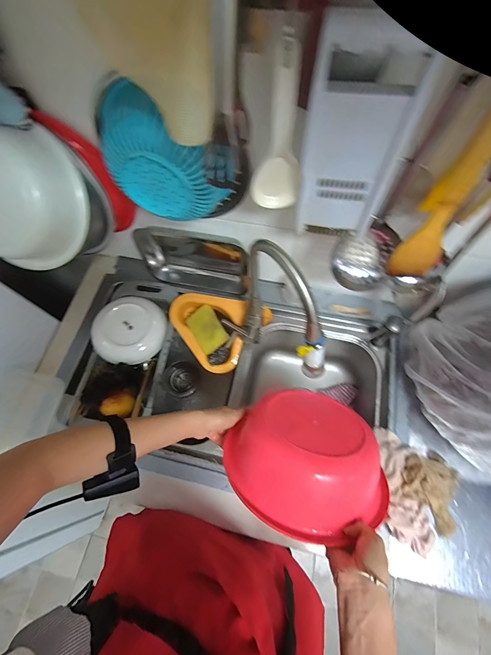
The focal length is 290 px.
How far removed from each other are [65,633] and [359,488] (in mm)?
377

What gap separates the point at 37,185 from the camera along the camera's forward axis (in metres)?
0.468

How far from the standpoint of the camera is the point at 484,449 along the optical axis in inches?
20.88

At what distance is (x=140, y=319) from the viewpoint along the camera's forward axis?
2.459 ft

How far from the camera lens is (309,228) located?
0.472 m

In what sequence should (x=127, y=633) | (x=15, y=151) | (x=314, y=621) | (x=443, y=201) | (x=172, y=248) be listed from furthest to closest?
(x=172, y=248)
(x=314, y=621)
(x=15, y=151)
(x=443, y=201)
(x=127, y=633)

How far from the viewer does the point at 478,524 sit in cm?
59.8

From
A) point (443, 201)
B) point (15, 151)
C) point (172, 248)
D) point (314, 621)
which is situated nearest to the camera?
point (443, 201)

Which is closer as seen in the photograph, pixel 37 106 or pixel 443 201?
pixel 443 201

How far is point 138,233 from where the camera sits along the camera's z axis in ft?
2.252

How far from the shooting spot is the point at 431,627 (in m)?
1.197

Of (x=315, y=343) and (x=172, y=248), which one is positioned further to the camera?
(x=172, y=248)

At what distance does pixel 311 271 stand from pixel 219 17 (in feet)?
1.850

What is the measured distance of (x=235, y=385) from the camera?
72.5 centimetres

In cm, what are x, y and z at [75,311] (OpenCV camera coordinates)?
(-48.4, -4.7, 82.7)

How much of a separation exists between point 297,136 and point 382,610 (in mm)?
534

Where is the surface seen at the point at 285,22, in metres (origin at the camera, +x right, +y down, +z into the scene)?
(0.036, -0.275, 0.261)

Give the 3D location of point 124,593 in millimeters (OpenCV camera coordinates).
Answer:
(-151, 332, 361)

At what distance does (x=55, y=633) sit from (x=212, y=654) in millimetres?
195

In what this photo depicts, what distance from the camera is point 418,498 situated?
59.0 cm

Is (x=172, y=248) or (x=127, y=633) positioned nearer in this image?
(x=127, y=633)

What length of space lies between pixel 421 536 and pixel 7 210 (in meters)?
0.946

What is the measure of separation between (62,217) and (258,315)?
0.435 metres
